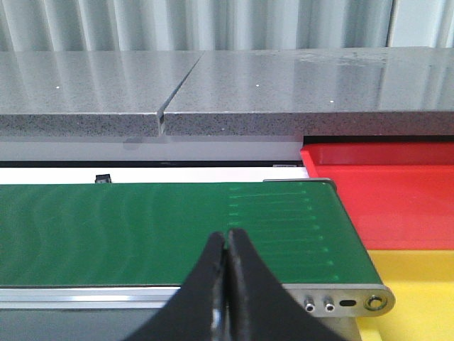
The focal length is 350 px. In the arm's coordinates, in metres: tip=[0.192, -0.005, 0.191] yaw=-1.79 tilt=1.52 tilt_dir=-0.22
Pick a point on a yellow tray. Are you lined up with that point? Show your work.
Yellow tray: at (418, 276)
Where the gripper would land if lowered straight down: below the picture
Offset right in the picture ≈ 0.177 m
Offset up in the picture ≈ 0.168 m
Picture right, in the arm's axes = (cos(yaw), sin(yaw)) = (cos(-1.79), sin(-1.79)) = (-0.217, -0.976)
Picture up, in the arm's axes = (-sin(yaw), cos(yaw)) = (0.976, -0.217)
Move = offset right × picture right + offset up × picture up = 0.177 × (-0.217, -0.976) + 0.168 × (0.976, -0.217) = (0.126, -0.209) m
Target = tip + move = (0.192, -0.005) + (0.126, -0.209) = (0.318, -0.214) m
Distance to move = √(0.126² + (-0.209)²) = 0.244 m
Lined up (within 0.02 m)? 0.244 ≥ 0.02, so no
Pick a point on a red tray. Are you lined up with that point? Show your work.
Red tray: at (396, 186)
Where the gripper would land if lowered straight down: below the picture
Offset right in the picture ≈ 0.234 m
Offset up in the picture ≈ 0.347 m
Picture right, in the arm's axes = (cos(yaw), sin(yaw)) = (cos(-1.79), sin(-1.79)) = (-0.217, -0.976)
Picture up, in the arm's axes = (-sin(yaw), cos(yaw)) = (0.976, -0.217)
Move = offset right × picture right + offset up × picture up = 0.234 × (-0.217, -0.976) + 0.347 × (0.976, -0.217) = (0.288, -0.304) m
Target = tip + move = (0.192, -0.005) + (0.288, -0.304) = (0.480, -0.309) m
Distance to move = √(0.288² + (-0.304)²) = 0.419 m
Lined up (within 0.02 m)? 0.419 ≥ 0.02, so no
